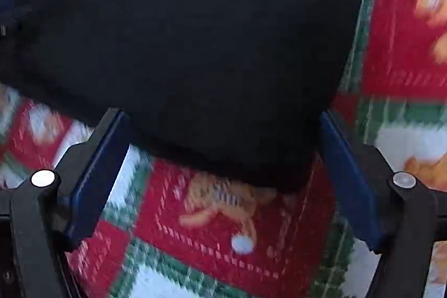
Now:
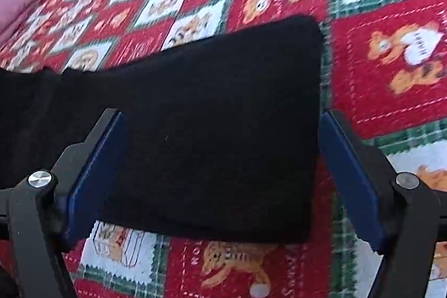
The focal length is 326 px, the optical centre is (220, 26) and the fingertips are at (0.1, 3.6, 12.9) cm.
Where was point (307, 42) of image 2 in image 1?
out of view
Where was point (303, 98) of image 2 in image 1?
[337, 30]
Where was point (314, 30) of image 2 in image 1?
out of view
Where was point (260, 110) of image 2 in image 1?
[288, 33]
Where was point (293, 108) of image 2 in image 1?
[323, 38]
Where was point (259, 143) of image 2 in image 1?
[279, 71]
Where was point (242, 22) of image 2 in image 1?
out of view
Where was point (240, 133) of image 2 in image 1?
[259, 55]
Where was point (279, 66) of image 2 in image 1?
out of view
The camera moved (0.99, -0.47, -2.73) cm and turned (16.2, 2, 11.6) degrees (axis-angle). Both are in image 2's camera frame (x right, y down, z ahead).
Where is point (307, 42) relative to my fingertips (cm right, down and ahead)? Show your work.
In image 1: out of view, so can't triangulate
Depth by eye ≈ 20.1 cm
Right of the camera = (x - centre x) · depth / focal length = (307 - 220) · 20.1 / 326 = 5.4 cm
Down from the camera = (y - centre y) · depth / focal length = (42 - 26) · 20.1 / 326 = 1.0 cm
From the fingertips = (right, down, depth) - fingertips = (5.4, 1.0, 20.1) - (0.1, 3.6, 12.9) = (5.3, -2.6, 7.2) cm
Between the fingers? no
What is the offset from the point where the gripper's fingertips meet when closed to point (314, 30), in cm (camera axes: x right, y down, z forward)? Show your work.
In image 1: out of view, so can't triangulate
Depth by eye ≈ 20.5 cm
Right of the camera ≈ 6.1 cm
Down from the camera ≈ 0.3 cm
From the fingertips = (right, down, depth) - fingertips = (6.1, 0.3, 20.5) - (0.1, 3.6, 12.9) = (6.0, -3.3, 7.6) cm
Between the fingers? no
